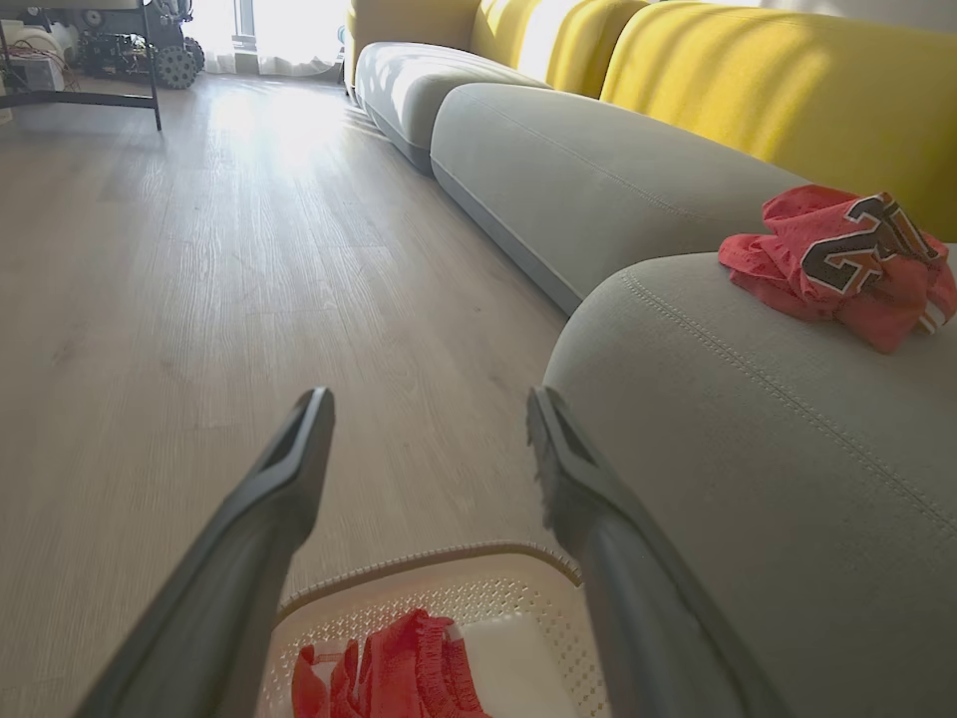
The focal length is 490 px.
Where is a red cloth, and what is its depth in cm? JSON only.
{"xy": [847, 265], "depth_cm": 40.7}
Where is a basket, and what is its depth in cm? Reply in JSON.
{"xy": [501, 586], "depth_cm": 47.2}
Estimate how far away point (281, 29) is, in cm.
322.9
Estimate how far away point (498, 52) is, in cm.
233.8
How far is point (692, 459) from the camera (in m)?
0.45
